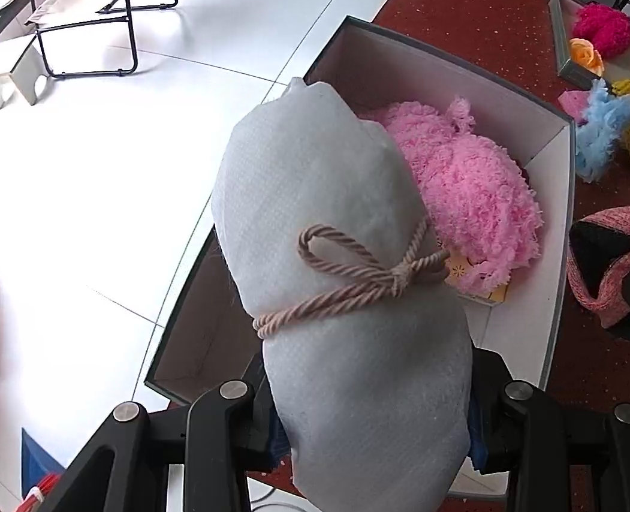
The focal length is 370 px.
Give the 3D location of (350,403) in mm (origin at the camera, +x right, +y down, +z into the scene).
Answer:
(6, 27, 64)

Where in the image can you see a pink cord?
[338, 271]

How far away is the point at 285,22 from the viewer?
1069mm

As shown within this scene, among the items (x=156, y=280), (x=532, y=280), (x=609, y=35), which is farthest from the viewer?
(x=156, y=280)

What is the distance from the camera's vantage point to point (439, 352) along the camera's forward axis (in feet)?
0.229

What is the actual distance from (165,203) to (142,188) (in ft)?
0.279

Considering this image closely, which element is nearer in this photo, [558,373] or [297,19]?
[558,373]

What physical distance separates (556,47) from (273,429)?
0.550 metres

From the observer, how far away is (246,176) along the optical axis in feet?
0.254

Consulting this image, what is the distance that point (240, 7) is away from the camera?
1.087 meters

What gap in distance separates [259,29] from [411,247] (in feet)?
4.115

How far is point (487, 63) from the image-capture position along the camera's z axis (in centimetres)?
35.3

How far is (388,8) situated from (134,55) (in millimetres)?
907

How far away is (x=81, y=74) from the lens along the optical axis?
98.4cm

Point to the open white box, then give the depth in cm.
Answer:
(554, 247), 20.3 cm

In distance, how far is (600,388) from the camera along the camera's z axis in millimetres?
251

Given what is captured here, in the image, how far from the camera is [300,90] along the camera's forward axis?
86mm

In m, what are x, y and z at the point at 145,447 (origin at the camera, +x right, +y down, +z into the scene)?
(-0.038, 0.041, 0.066)

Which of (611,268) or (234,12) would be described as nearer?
(611,268)
